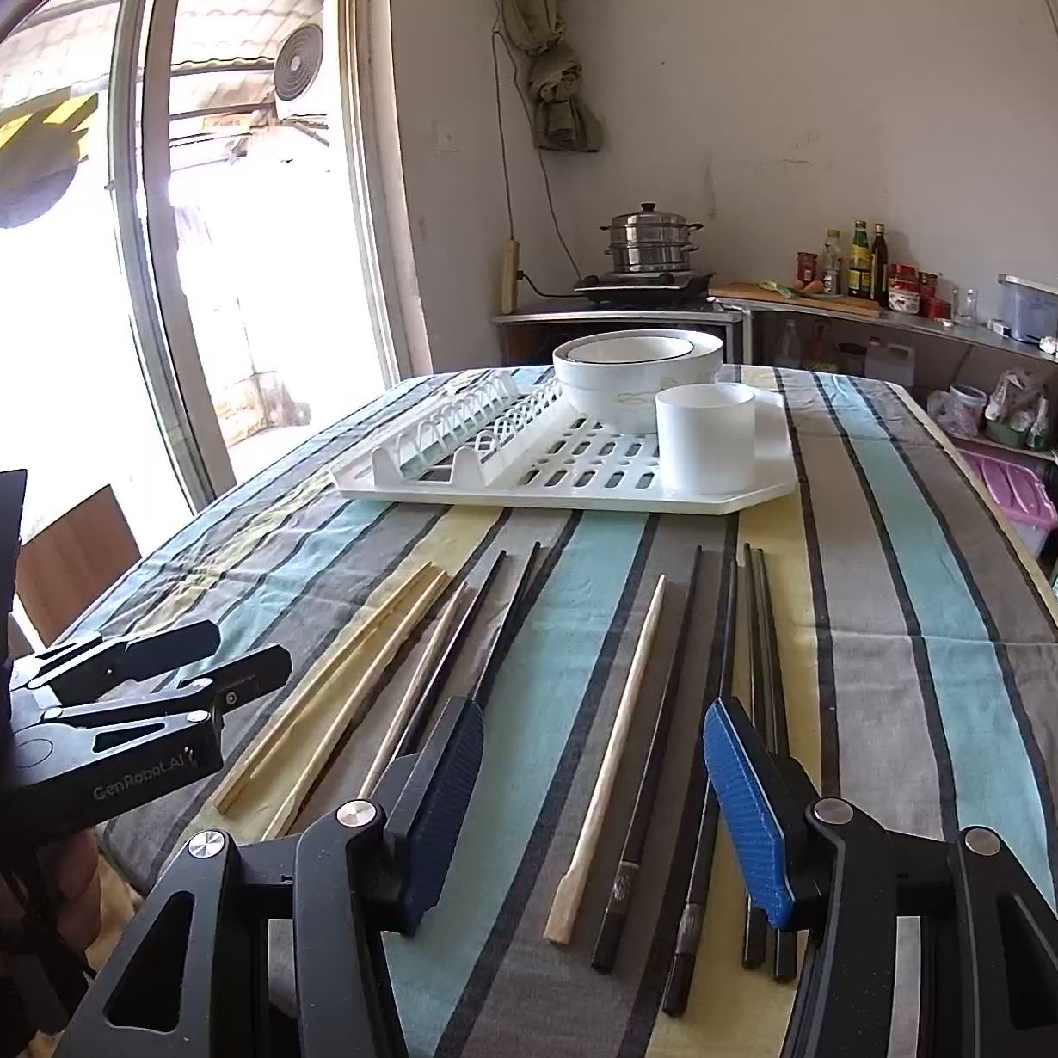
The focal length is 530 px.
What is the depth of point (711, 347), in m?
0.441
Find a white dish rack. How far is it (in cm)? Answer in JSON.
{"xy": [532, 444], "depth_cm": 45.6}
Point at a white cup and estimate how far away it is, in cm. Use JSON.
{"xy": [704, 425], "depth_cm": 31.4}
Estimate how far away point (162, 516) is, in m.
0.885
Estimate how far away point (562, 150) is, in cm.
140.6
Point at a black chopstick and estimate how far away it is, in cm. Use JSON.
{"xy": [618, 902], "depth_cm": 14.7}
